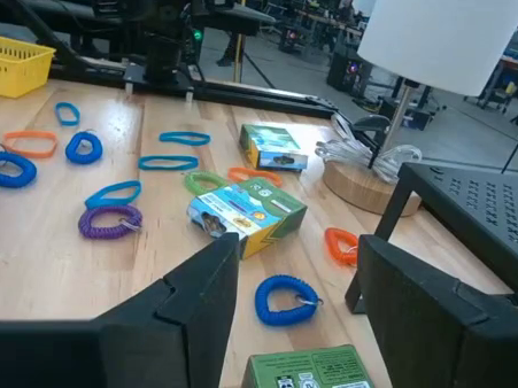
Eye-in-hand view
What's the distance from the claw tips to the small printed box at (269, 145)? Answer in centimetres. -> 42.3
Looking at this frame, should the TCP go left to align with the small green box at (321, 369)? True or false? -> false
Compute the distance along the gripper's forward axis from the finger tips to the small green box at (321, 369). Answer in centimetres. -> 7.3
Before grasping, in my camera's picture, do I need to go up or down to point straight at the small green box at (321, 369)? -> down
